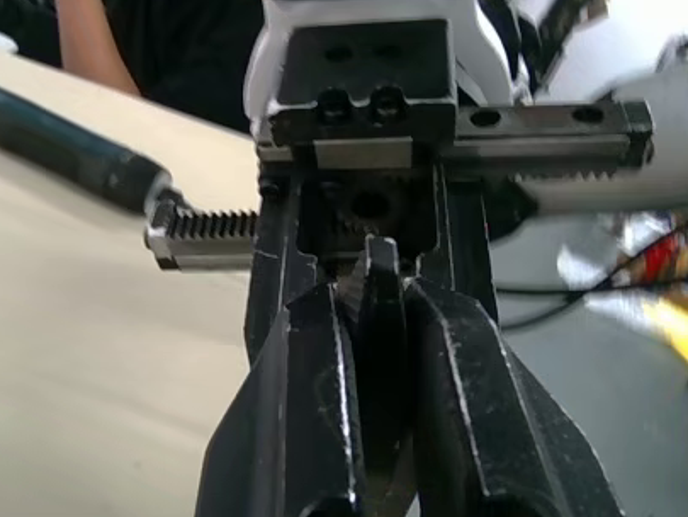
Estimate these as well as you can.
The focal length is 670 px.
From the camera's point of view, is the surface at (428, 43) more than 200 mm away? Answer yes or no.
no
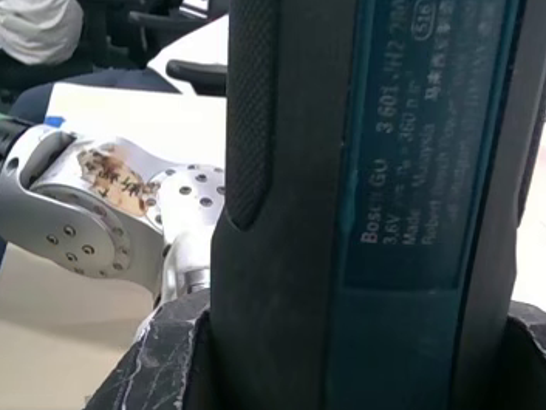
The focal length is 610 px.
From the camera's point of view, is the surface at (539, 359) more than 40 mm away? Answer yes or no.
yes
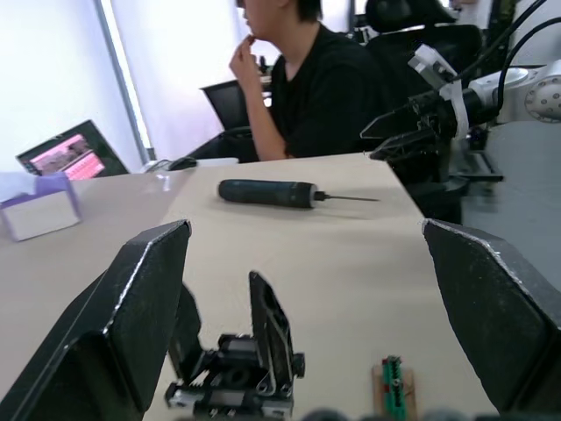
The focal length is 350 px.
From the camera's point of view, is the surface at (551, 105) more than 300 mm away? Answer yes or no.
yes
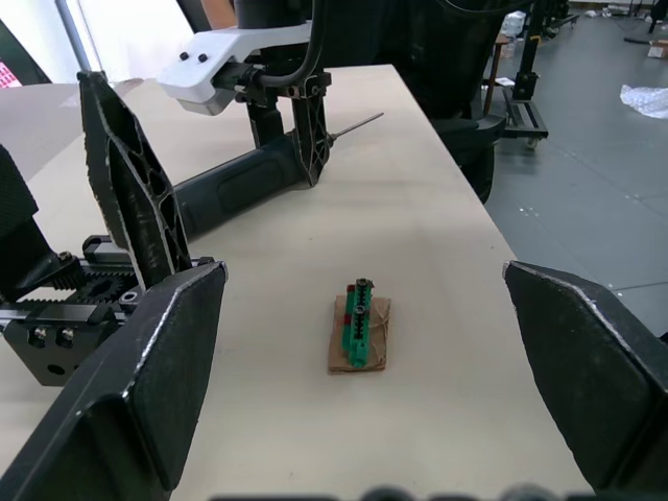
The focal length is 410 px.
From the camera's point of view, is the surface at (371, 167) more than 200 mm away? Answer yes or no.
yes
